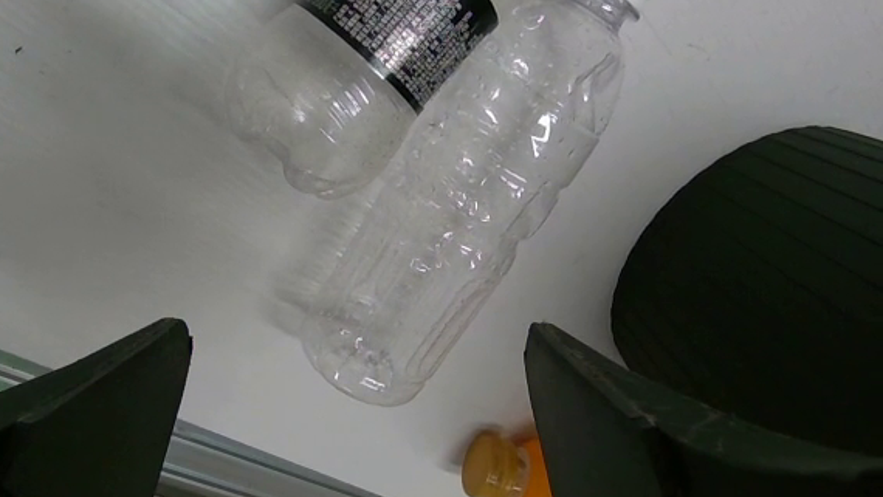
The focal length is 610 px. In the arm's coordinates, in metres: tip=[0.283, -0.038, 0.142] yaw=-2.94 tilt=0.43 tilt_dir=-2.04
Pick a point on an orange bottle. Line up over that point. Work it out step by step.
Orange bottle: at (505, 476)
Where the gripper would land: (302, 202)
Offset right in the picture ≈ 0.112 m
Offset up in the picture ≈ -0.210 m
Picture right, in the arm's axes = (cos(yaw), sin(yaw)) = (cos(-2.94), sin(-2.94)) = (-0.980, -0.200)
Picture up, in the arm's axes = (-sin(yaw), cos(yaw)) = (0.200, -0.980)
Move = offset right * picture right + offset up * picture up = 0.112 * (-0.980, -0.200) + (-0.210) * (0.200, -0.980) = (-0.152, 0.183) m
New position = tip + move = (0.283, -0.038) + (-0.152, 0.183) = (0.131, 0.145) m
Distance to move = sqrt((-0.152)^2 + 0.183^2) = 0.238 m
Lined up before the move (within 0.02 m)? 0.238 >= 0.02, so no
